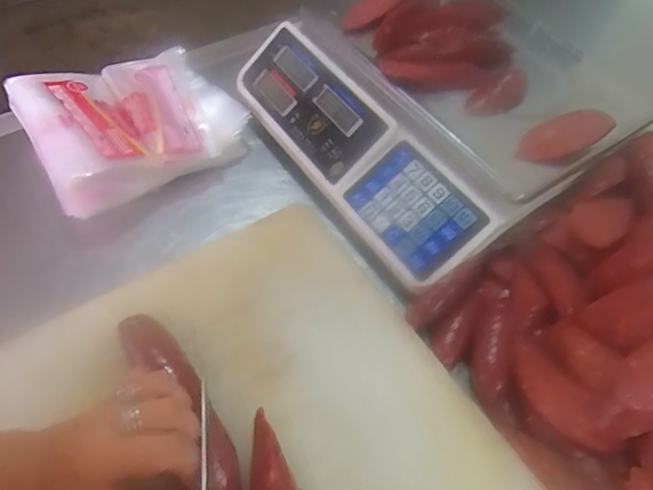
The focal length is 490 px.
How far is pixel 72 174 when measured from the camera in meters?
0.415

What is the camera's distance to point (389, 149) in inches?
18.34

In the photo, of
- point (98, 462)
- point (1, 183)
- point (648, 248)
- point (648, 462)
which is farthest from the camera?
point (1, 183)

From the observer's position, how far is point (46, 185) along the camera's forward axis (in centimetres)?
53.3

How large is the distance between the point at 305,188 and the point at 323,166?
4.5cm

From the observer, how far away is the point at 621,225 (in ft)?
1.344

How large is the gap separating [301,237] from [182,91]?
0.780 feet

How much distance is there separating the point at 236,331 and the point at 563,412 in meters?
0.256

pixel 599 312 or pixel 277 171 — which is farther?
pixel 277 171

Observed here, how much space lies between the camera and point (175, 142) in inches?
19.09

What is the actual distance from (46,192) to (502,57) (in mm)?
501

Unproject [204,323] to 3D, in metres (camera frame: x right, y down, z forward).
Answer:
(-0.098, 0.063, 0.392)

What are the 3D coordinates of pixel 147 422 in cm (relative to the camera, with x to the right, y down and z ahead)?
(-10.3, 10.2, 28.1)

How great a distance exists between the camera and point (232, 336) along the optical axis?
39.1 cm

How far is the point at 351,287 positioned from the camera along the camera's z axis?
0.425 m

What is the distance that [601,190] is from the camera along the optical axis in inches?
16.90

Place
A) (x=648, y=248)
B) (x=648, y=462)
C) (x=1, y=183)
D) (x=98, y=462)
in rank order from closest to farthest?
(x=98, y=462)
(x=648, y=462)
(x=648, y=248)
(x=1, y=183)

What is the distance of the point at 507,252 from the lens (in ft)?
1.400

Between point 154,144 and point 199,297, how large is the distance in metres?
0.171

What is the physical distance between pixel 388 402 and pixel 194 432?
14.9 centimetres

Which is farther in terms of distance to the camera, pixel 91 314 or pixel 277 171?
pixel 277 171

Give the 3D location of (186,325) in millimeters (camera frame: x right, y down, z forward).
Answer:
(-111, 64, 387)

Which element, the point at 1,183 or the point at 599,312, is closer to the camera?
the point at 599,312
